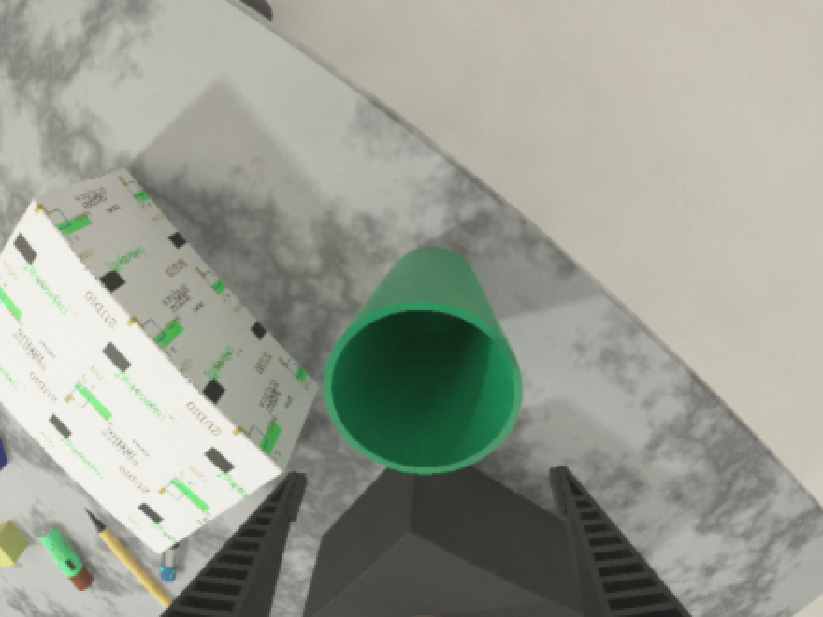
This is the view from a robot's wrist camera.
### Operator question: how far should I jog the arm left/right and up/down to center on the battery @ 64,556?
Left by 33.7 centimetres, down by 22.8 centimetres

### To center the battery @ 169,563 on the gripper's axis, what sideways and vertical motion is required?
Left by 21.5 centimetres, down by 21.1 centimetres

### From the wrist camera view, is the pen on the gripper's left side?
Yes

### The battery @ 64,556 — depth?
~36.9 centimetres

### how far is the point at 799,533 off the gripper centerline, left or right?
Right by 30.7 centimetres

### Looking at the gripper, is the point at 380,111 off to its left or its right?
Left

### tcp to the box @ 447,571 along the approach axis, how far
~5.1 centimetres

